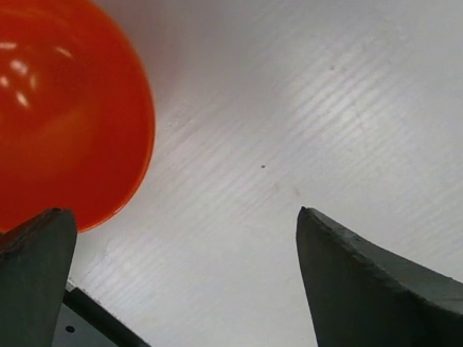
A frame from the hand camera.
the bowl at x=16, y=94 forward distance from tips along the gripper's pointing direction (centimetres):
8.0
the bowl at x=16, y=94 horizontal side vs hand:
left
